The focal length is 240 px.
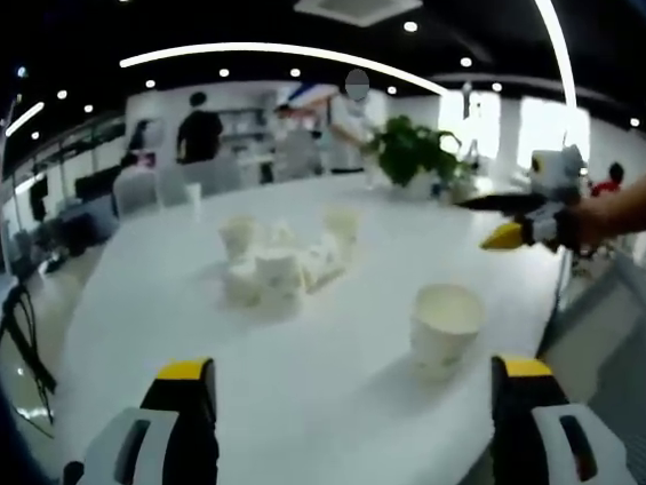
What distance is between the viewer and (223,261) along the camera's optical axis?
1.490ft

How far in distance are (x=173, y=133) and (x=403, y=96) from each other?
557.3 centimetres

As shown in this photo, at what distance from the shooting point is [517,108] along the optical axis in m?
3.339

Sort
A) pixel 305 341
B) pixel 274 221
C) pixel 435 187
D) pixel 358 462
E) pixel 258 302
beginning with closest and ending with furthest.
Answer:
pixel 358 462 → pixel 305 341 → pixel 258 302 → pixel 274 221 → pixel 435 187

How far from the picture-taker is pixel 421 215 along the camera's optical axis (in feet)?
2.239

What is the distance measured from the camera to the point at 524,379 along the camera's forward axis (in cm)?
6.0

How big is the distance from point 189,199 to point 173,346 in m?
0.758

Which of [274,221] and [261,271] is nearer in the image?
[261,271]

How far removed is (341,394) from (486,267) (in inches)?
14.80

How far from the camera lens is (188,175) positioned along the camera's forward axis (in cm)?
116.5

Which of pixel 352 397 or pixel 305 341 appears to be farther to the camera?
pixel 305 341

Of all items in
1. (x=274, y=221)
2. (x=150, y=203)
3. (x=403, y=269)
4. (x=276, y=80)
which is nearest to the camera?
(x=403, y=269)

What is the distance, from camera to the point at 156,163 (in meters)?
2.376

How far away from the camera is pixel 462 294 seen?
20.3 centimetres

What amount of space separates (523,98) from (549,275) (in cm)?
558.5

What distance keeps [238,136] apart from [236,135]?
0.188ft

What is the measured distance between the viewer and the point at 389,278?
382 mm

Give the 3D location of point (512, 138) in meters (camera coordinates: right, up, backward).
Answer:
(3.942, 2.309, -3.672)

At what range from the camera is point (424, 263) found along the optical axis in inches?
16.56

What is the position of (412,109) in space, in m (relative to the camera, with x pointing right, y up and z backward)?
(2.242, 3.546, -5.416)

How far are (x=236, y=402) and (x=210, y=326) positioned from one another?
12.5 cm

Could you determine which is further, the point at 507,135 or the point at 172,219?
the point at 507,135

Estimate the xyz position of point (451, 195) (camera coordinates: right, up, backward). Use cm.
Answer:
(46.3, 18.0, -79.3)
